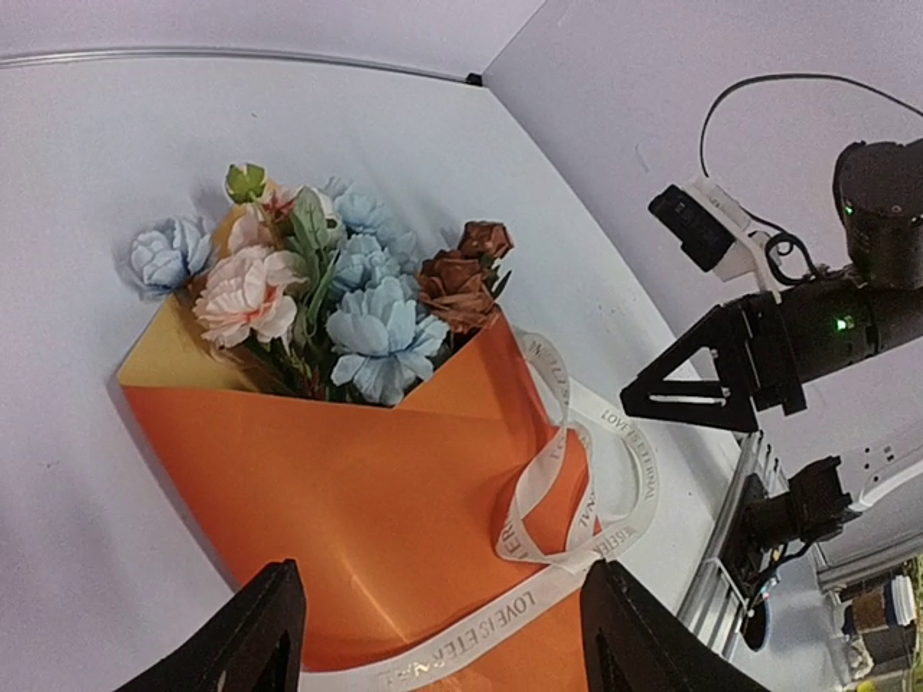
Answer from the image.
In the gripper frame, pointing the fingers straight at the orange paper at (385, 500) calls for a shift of 3 cm to the left and 9 cm down.
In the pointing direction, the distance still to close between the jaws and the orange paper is 12 cm.
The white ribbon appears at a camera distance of 21 cm.
